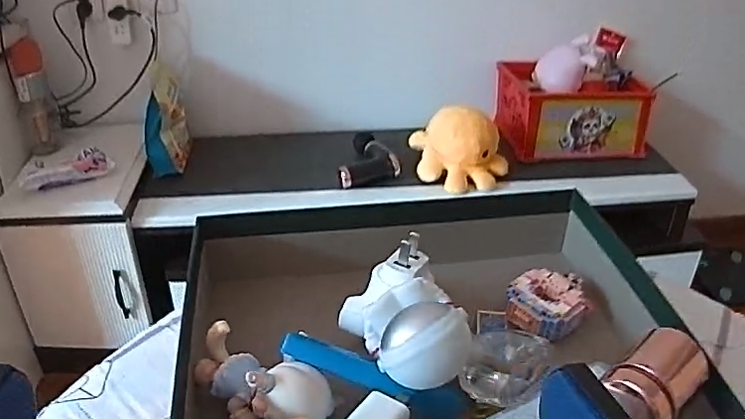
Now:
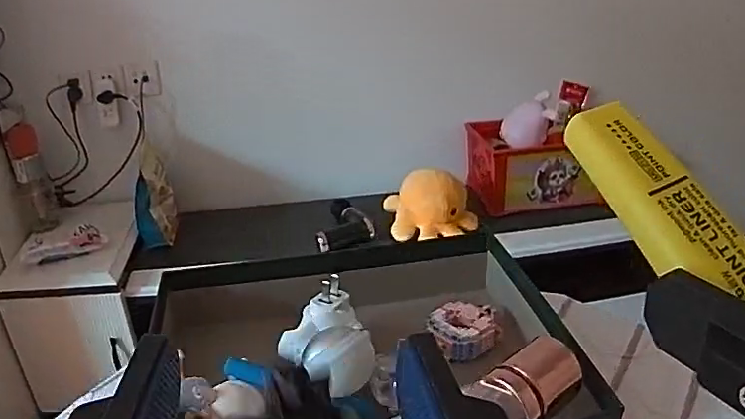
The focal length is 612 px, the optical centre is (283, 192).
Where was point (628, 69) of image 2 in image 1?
[666, 23]
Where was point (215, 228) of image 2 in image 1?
[229, 156]
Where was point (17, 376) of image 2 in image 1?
[13, 311]
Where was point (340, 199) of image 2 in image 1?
[363, 131]
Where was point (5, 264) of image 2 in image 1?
[3, 189]
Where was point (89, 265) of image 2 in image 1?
[93, 192]
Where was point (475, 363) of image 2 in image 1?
[566, 343]
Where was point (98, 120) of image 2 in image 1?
[109, 37]
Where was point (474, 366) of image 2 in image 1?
[567, 348]
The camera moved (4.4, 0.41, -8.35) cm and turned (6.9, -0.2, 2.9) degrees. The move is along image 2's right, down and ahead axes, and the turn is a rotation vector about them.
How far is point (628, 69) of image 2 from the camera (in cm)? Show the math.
Match in image 1: (666, 23)
Lens distortion: too large to triangulate
Depth by eye ~ 143.1 cm
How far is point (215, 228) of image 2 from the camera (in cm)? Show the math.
Match in image 1: (229, 156)
Lens distortion: small
With the camera's turn undone = (229, 156) rotated by (-6.9, 0.2, -2.9) degrees = (231, 232)
Disparity in x = 231 - 215 = 16 px
Pixels from centre = 231 - 283 = -52 px
Depth = (focal length * move right - pixels from centre * move ahead) / disparity = (612 * 4.4 - (-52) * (-8.35)) / 16 = (2692.8 - 434.2) / 16 = 2258.6 / 16 = 141.2 cm
